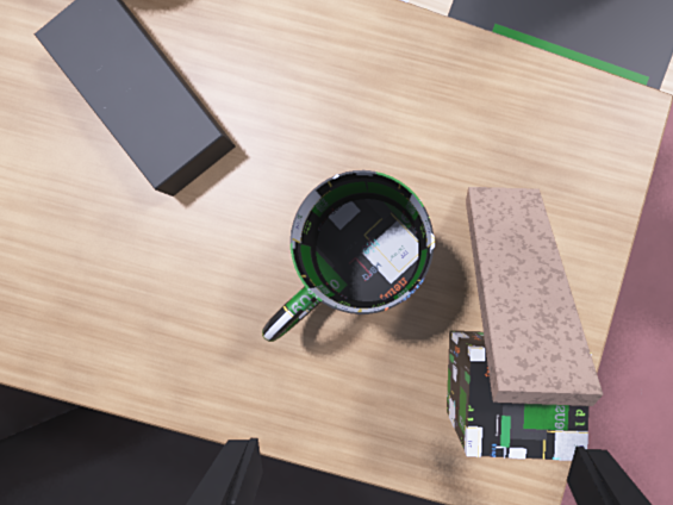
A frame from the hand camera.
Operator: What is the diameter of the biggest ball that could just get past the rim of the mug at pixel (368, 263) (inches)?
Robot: 2.7 inches
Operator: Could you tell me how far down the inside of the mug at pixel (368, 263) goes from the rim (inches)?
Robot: 2.6 inches
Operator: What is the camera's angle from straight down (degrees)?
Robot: 7°
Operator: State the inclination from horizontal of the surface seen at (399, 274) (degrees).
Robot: 0°
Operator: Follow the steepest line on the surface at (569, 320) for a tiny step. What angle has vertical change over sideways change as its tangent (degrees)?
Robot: 41°
